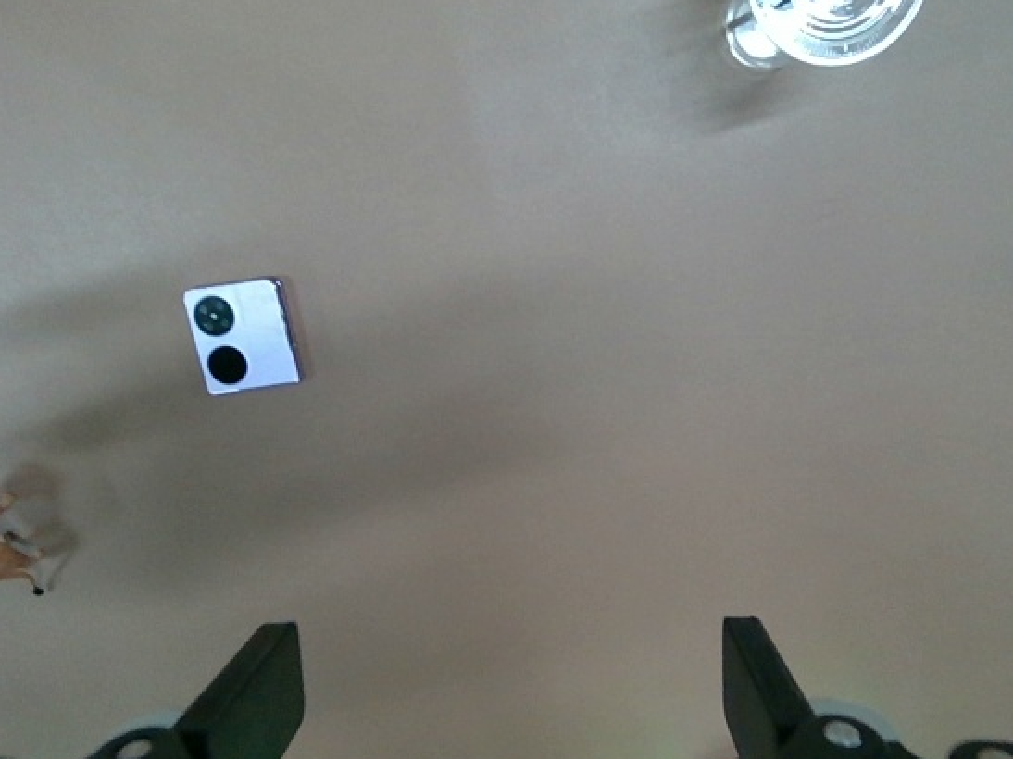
**Guess how far the phone is from the lens.
A) 108.7 centimetres
B) 55.3 centimetres**
B

**Would you mind estimating how wide the phone is?
A) 4.6 centimetres
B) 7.8 centimetres**
B

